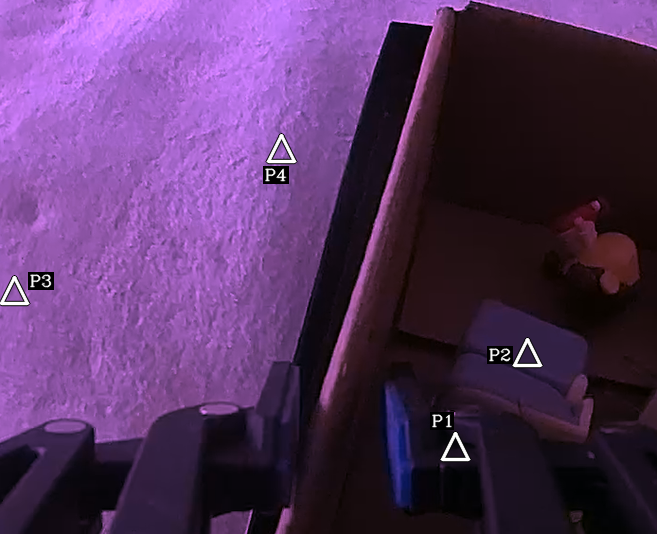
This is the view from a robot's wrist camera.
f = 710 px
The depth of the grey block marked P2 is 18.7 centimeters.
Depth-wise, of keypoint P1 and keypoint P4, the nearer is keypoint P1.
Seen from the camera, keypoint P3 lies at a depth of 25.0 centimeters.
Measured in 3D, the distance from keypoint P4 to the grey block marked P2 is 15.6 centimeters.
